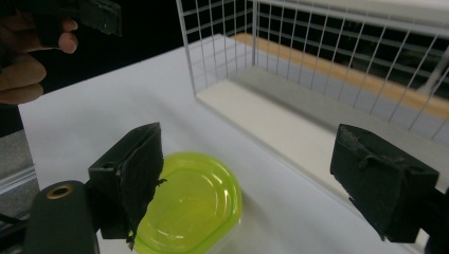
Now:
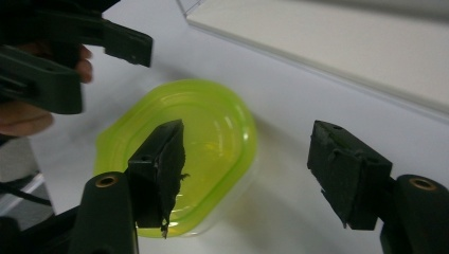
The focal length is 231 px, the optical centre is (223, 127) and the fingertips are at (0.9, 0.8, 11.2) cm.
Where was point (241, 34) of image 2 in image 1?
[237, 121]
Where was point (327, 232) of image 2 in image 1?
out of view
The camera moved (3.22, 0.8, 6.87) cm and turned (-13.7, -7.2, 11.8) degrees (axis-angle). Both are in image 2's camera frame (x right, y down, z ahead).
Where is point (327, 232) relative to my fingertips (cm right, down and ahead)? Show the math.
In image 1: out of view, so can't triangulate
Estimated depth ≈ 14.6 cm
Right of the camera = (x - centre x) × depth / focal length = (327 - 223) × 14.6 / 231 = 6.6 cm
Down from the camera = (y - centre y) × depth / focal length = (232 - 127) × 14.6 / 231 = 6.6 cm
From the fingertips = (right, down, depth) - fingertips = (6.6, 6.6, 14.6) - (0.9, 0.8, 11.2) = (5.7, 5.8, 3.4) cm
Between the fingers? no
